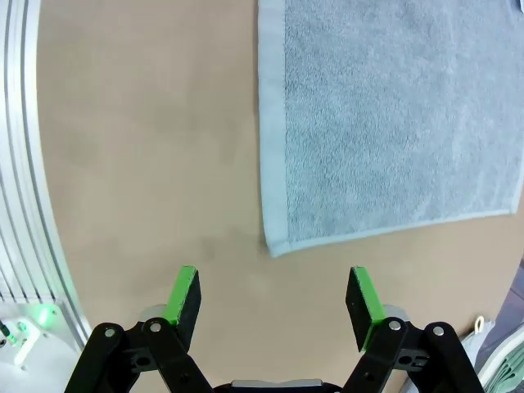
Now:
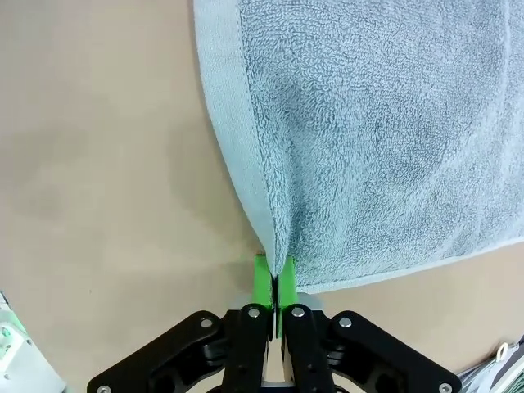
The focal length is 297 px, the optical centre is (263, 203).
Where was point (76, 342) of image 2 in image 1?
[130, 301]
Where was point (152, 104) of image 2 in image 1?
[231, 107]
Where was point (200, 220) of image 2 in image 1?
[254, 186]
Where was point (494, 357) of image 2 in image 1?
[473, 330]
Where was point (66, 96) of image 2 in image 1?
[169, 95]
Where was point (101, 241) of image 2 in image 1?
[179, 203]
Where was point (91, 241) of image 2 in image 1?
[171, 202]
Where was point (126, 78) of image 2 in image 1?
[215, 89]
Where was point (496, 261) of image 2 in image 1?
[459, 231]
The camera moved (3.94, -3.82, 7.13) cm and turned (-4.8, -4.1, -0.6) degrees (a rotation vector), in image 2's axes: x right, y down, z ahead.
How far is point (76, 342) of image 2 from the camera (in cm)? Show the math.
Same point in image 1: (130, 301)
Lens distortion: too large to triangulate
Depth by eye ≈ 16.8 cm
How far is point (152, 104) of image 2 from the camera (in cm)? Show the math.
Same point in image 1: (231, 107)
Lens distortion: too large to triangulate
Depth by eye ≈ 11.4 cm
